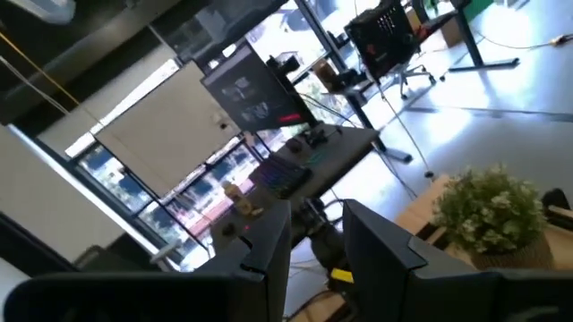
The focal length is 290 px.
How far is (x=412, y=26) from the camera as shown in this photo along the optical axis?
2.194 metres

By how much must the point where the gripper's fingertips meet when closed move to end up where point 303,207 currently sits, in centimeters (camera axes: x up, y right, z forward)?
(-10.1, 1.8, 66.6)

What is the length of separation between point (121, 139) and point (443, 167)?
2900 mm

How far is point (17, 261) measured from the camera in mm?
418

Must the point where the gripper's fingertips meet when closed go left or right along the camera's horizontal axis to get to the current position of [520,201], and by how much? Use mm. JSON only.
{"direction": "right", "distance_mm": 350}

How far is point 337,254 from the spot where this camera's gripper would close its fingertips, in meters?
0.436

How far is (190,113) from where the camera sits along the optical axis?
9.685 feet

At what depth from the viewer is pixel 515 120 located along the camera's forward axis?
7.019 feet

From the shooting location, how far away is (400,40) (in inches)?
84.46

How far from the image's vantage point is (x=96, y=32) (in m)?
2.839

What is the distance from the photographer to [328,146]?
46.91 inches

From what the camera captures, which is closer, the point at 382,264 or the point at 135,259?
the point at 382,264

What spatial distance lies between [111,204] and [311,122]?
288.8 cm

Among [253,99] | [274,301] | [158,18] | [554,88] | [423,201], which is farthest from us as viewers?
[158,18]

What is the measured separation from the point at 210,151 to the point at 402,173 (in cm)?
191.6

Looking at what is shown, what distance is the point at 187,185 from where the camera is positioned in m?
3.225

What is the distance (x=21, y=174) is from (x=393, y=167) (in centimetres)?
362.6

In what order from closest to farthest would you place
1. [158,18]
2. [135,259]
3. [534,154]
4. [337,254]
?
1. [337,254]
2. [534,154]
3. [158,18]
4. [135,259]

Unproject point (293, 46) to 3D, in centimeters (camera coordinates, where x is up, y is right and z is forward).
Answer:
(138.2, 1.0, 343.9)

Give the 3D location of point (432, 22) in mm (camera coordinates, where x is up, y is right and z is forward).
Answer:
(1133, 1139, 2333)

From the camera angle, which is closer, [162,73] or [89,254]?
[89,254]

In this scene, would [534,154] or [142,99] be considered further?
[142,99]

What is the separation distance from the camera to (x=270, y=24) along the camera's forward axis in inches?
130.69

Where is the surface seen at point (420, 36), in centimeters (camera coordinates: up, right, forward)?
(98.4, 99.7, 224.5)

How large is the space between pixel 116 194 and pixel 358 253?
3.780m

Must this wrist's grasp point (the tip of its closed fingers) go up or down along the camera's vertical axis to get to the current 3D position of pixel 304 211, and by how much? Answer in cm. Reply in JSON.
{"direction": "down", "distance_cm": 11.1}

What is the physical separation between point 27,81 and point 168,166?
1505 millimetres
